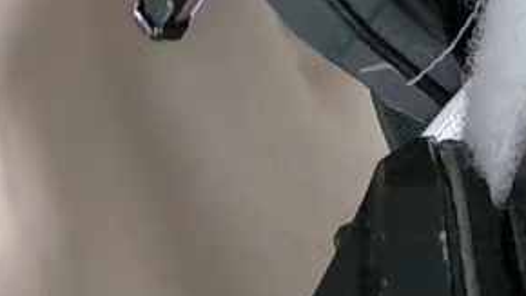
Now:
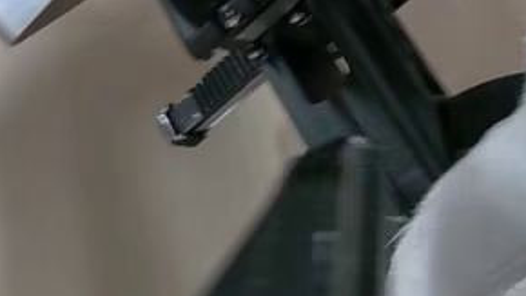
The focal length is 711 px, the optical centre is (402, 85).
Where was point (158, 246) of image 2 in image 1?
[182, 147]
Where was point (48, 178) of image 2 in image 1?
[73, 99]
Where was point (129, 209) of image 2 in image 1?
[150, 115]
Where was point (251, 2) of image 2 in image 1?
out of view
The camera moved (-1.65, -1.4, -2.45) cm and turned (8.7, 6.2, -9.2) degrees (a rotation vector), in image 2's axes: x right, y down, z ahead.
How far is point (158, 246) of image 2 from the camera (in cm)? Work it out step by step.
In image 1: (182, 147)
Lens distortion: small
With the camera's turn undone = (182, 147) rotated by (-8.7, -6.2, 9.2) degrees = (72, 217)
Parallax in x = 72 - 158 = -86 px
Pixels from centre = 72 - 402 = -330 px
Depth = (focal length × move right - pixels from centre × move ahead) / parallax = (711 × (-1.65) - (-330) × (-2.45)) / (-86) = (-1173.15 - 808.5) / (-86) = -1981.65 / (-86) = 23.0 cm
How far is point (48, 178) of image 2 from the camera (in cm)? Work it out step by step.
In image 1: (73, 99)
Lens distortion: small
With the camera's turn undone = (73, 99) rotated by (-8.7, -6.2, 9.2) degrees = (-36, 148)
Parallax in x = -36 - 48 = -84 px
Pixels from centre = -36 - 402 = -438 px
Depth = (focal length × move right - pixels from centre × move ahead) / parallax = (711 × (-1.65) - (-438) × (-2.45)) / (-84) = (-1173.15 - 1073.1) / (-84) = -2246.25 / (-84) = 26.7 cm
